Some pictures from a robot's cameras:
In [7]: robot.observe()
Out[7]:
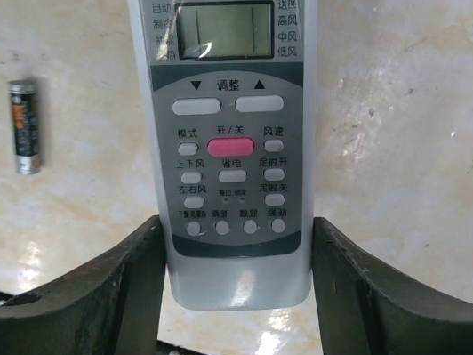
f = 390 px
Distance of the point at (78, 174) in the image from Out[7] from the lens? 0.187m
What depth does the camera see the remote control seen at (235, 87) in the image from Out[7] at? 0.114m
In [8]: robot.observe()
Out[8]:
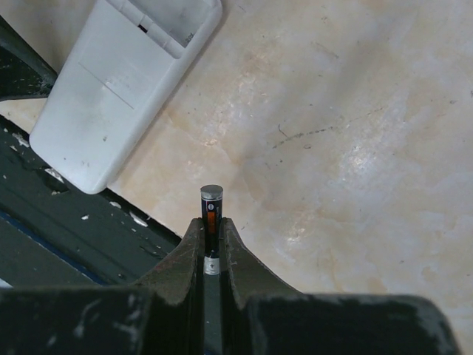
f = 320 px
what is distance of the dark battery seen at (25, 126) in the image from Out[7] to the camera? 0.171m
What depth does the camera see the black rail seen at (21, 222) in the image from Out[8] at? 0.223m
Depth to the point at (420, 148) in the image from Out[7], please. 0.166m
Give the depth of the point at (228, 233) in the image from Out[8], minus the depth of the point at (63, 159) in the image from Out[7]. -0.067m
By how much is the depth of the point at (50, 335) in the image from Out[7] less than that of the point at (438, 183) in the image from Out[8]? 0.111m
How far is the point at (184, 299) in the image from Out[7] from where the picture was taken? 0.143m
